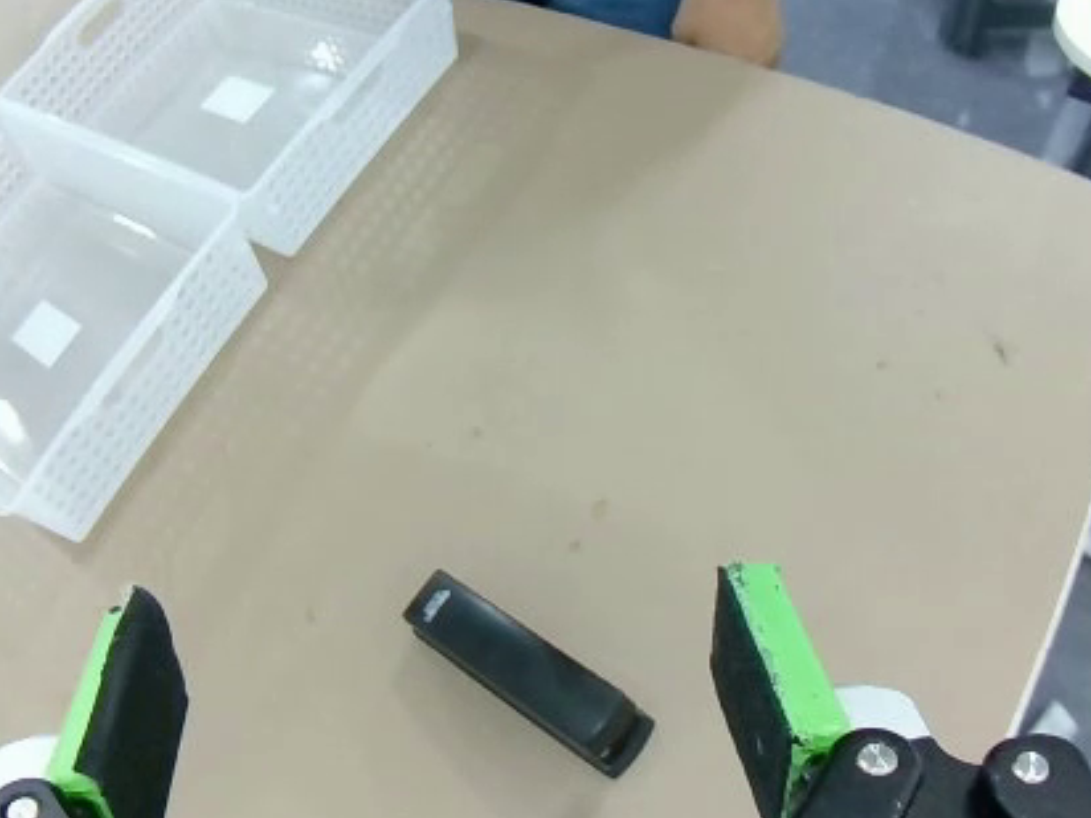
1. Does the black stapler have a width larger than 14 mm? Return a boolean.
True
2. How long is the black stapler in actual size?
119 mm.
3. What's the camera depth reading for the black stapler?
390 mm.
